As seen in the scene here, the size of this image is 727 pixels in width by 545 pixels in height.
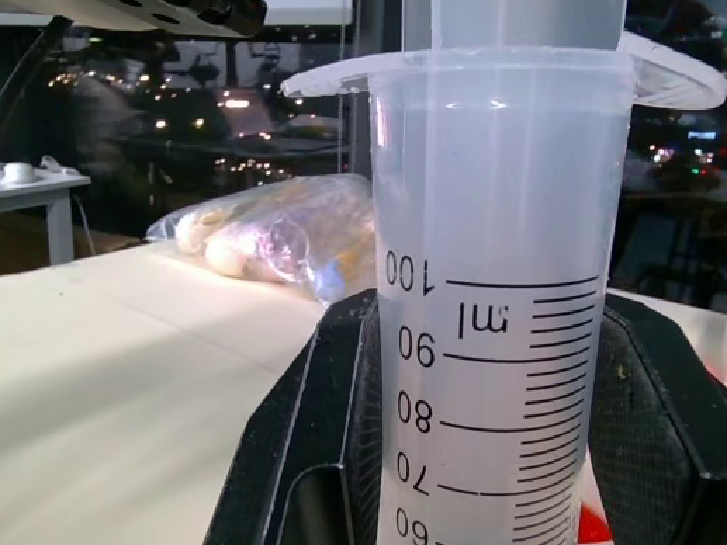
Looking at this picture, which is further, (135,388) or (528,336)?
(135,388)

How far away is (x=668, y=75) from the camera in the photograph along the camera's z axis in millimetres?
75

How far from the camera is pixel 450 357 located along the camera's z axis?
7.4 cm

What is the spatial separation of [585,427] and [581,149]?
0.041 meters

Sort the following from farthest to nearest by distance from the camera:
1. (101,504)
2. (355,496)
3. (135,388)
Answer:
(135,388) > (101,504) > (355,496)

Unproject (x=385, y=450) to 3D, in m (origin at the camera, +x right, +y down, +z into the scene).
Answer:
(0.003, 0.027, 0.083)

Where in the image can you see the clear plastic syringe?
(494, 333)

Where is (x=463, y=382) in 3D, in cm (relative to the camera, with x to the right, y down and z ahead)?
(1.3, 1.5, 7.4)

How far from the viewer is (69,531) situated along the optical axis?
296 millimetres

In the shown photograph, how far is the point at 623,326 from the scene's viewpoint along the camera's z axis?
0.075 metres

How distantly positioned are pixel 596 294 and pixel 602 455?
2.4 centimetres

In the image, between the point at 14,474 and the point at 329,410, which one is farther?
the point at 14,474

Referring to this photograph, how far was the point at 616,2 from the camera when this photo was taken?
71 mm

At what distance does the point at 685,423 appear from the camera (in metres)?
0.059

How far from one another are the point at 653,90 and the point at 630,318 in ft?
0.113

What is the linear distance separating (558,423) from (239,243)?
1.776 feet

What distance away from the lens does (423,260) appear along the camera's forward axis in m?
0.074

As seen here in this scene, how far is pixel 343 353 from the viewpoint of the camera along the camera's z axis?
2.92 inches
